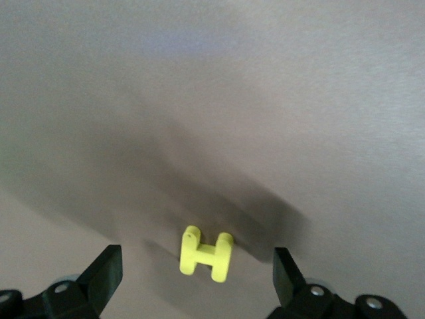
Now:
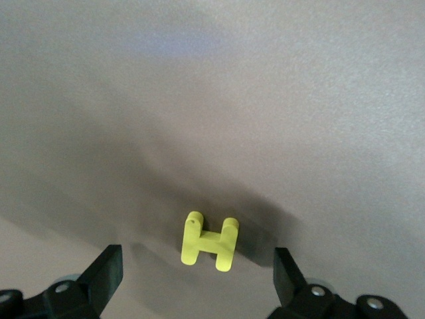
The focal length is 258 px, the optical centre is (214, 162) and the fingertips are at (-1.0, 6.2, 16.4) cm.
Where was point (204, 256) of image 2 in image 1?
[200, 267]
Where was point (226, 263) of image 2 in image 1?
[221, 274]
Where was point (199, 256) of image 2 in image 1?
[196, 267]
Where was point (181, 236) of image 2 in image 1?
[180, 247]
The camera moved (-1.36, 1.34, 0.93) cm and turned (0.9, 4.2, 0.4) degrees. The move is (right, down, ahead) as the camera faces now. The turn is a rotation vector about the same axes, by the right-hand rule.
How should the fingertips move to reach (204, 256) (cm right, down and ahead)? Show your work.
In image 1: (200, 267)
Lens distortion: small
With the camera's turn undone = (200, 267) rotated by (-0.9, -4.2, -0.4) degrees = (182, 273)
Disparity in x = 182 - 204 = -22 px
Pixels from centre = 182 - 214 = -32 px
Depth = (focal length * move right - pixels from centre * move ahead) / disparity = (258 * (-1.36) - (-32) * 0.93) / (-22) = (-350.88 - (-29.76)) / (-22) = -321.12 / (-22) = 14.6 cm
Right of the camera = (x - centre x) * depth / focal length = (204 - 214) * 14.6 / 258 = -0.6 cm
Down from the camera = (y - centre y) * depth / focal length = (256 - 162) * 14.6 / 258 = 5.3 cm
From the fingertips = (right, down, depth) - fingertips = (-0.6, 5.3, 14.6) - (-1.0, 6.2, 16.4) = (0.4, -0.9, -1.8) cm
Between the fingers? maybe
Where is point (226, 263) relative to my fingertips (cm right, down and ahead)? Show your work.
In image 1: (221, 274)
Lens distortion: small
With the camera's turn undone = (221, 274) rotated by (-0.9, -4.2, -0.4) degrees = (203, 279)
Disparity in x = 203 - 226 = -23 px
Pixels from centre = 203 - 214 = -11 px
Depth = (focal length * move right - pixels from centre * move ahead) / disparity = (258 * (-1.36) - (-11) * 0.93) / (-23) = (-350.88 - (-10.23)) / (-23) = -340.65 / (-23) = 14.8 cm
Right of the camera = (x - centre x) * depth / focal length = (226 - 214) * 14.8 / 258 = 0.7 cm
Down from the camera = (y - centre y) * depth / focal length = (263 - 162) * 14.8 / 258 = 5.8 cm
From the fingertips = (right, down, depth) - fingertips = (0.7, 5.8, 14.8) - (-1.0, 6.2, 16.4) = (1.7, -0.4, -1.6) cm
Between the fingers? yes
